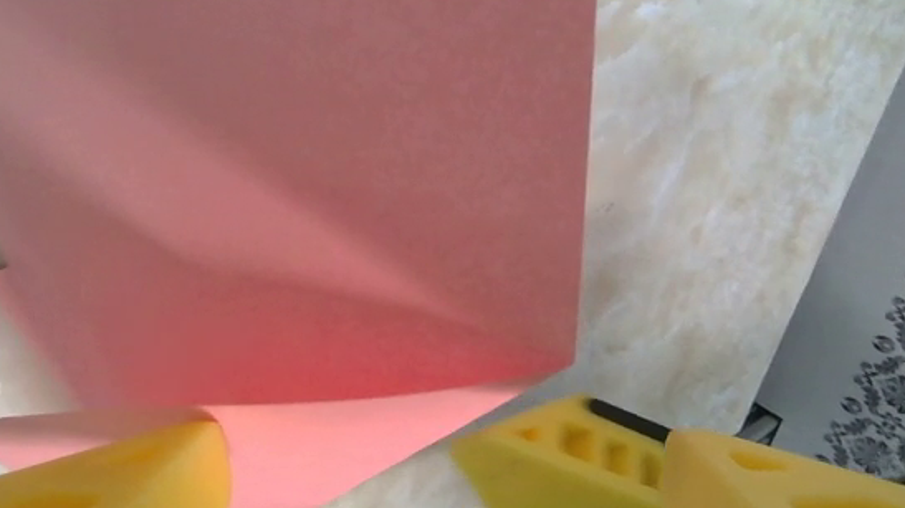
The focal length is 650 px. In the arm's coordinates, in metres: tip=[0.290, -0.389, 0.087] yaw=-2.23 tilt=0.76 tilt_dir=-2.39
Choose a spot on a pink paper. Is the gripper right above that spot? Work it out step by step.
Pink paper: pixel (258, 68)
Going straight down, the gripper lands at: (219, 249)
Error right in the picture ≈ 0.014 m
Error up in the picture ≈ 0.036 m
Picture right, in the arm's axes = (cos(yaw), sin(yaw)) = (cos(-2.23), sin(-2.23)) = (-0.612, -0.790)
Picture up, in the arm's axes = (-sin(yaw), cos(yaw)) = (0.790, -0.612)
Move = error right * picture right + error up * picture up = 0.014 * (-0.612, -0.790) + 0.036 * (0.790, -0.612) = (0.020, -0.033) m
New position = tip + move = (0.290, -0.389) + (0.020, -0.033) = (0.310, -0.422) m
Distance to move = sqrt(0.020^2 + (-0.033)^2) = 0.039 m
Lined up (within 0.02 m)? 0.039 >= 0.02, so no
